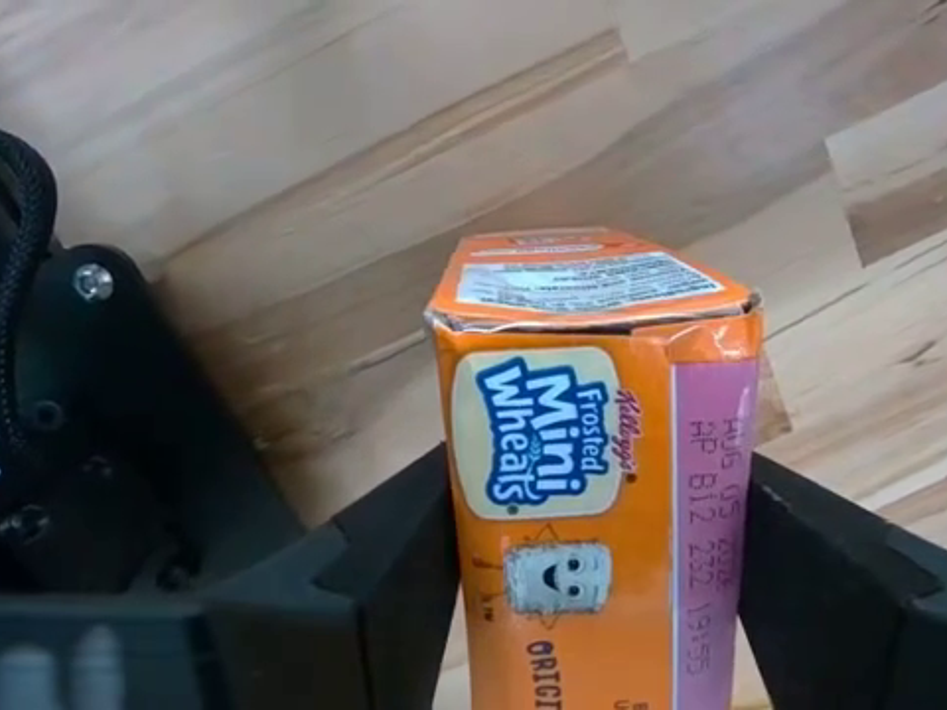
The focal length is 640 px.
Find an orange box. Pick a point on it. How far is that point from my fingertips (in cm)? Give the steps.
Where the fingertips would meet: at (597, 471), depth ≈ 11.0 cm
Orange box: at (598, 336), depth ≈ 7.4 cm
Forward = object depth - fingertip depth = 7.4 - 11.0 = -3.6 cm
Right of the fingertips ≈ -0.3 cm
Down from the fingertips ≈ -2.2 cm
Total distance = √(forward² + right² + down²) = √((-3.6)² + (-0.3)² + (-2.2)²) = 4.2 cm
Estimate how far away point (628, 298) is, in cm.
8.3
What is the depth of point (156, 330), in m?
0.170
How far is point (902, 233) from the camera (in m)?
0.207
